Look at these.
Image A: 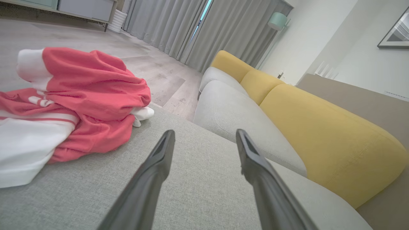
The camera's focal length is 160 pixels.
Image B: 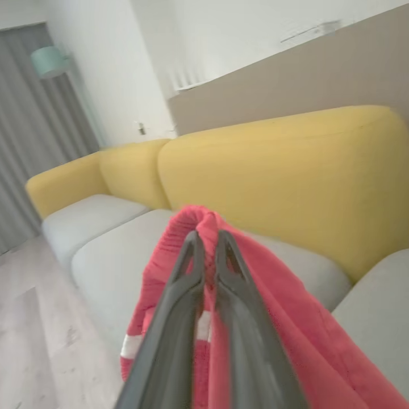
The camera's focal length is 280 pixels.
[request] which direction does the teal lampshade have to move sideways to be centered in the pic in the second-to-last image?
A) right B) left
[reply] B)
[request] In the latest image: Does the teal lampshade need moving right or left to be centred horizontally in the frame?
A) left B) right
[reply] B)
